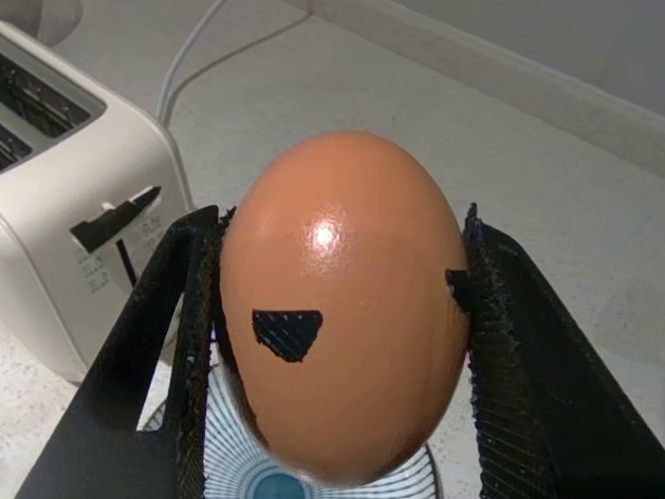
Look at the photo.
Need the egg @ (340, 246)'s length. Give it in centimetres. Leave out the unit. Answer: 5.5
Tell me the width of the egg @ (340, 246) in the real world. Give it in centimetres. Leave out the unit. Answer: 3.4
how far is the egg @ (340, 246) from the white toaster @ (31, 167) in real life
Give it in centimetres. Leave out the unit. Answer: 31.9
